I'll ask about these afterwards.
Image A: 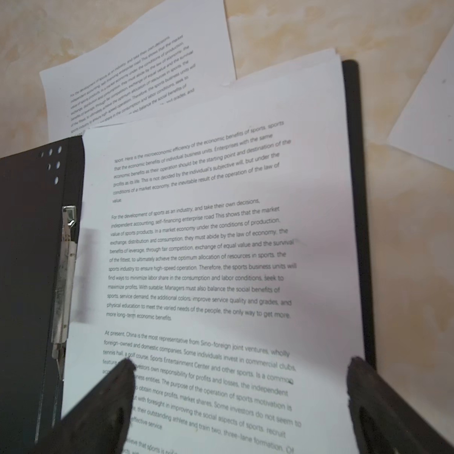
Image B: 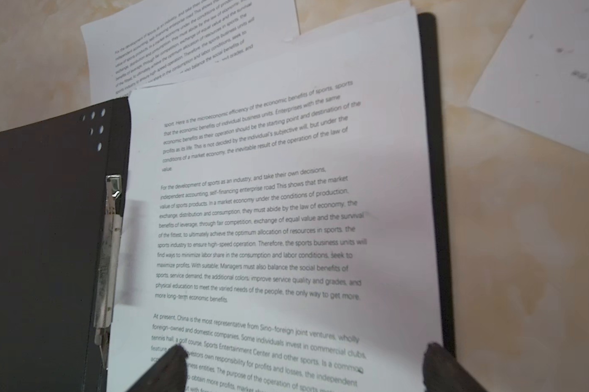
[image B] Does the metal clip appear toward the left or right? left
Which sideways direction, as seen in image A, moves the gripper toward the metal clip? left
